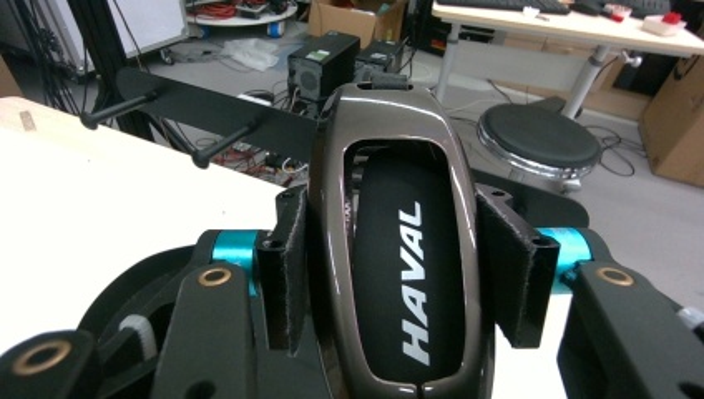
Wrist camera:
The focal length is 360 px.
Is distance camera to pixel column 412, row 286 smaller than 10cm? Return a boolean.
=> true
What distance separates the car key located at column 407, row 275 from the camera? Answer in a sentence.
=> Along the camera's viewing axis, the car key located at column 407, row 275 is 8.2cm out.
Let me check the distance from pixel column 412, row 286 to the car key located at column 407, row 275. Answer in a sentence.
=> The distance of pixel column 412, row 286 from the car key located at column 407, row 275 is about 0.3cm.
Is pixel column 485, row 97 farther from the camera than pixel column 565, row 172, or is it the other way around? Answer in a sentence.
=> When pixel column 485, row 97 and pixel column 565, row 172 are compared by camera distance, the farther is pixel column 485, row 97.
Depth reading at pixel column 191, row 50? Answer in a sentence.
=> As far as I can tell, pixel column 191, row 50 is 231.7cm from the camera.
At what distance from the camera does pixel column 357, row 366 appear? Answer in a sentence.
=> The camera sees pixel column 357, row 366 at a depth of 7.5cm.
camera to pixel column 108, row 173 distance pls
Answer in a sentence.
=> The range from the camera to pixel column 108, row 173 is 42.5cm.
